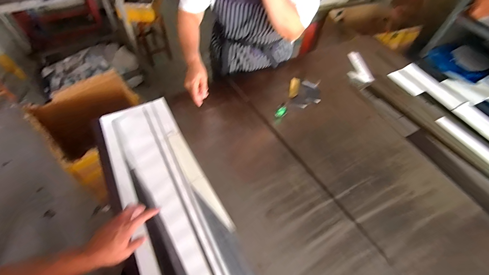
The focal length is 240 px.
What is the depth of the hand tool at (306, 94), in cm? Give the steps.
Edges: (289, 92), (320, 92)
Physical size across the view ≈ 13.6 cm
Apparent size = 320 - 289 = 31 px
Depth = focal length × physical size / apparent size = 240 × 13.6 / 31 = 105.3 cm
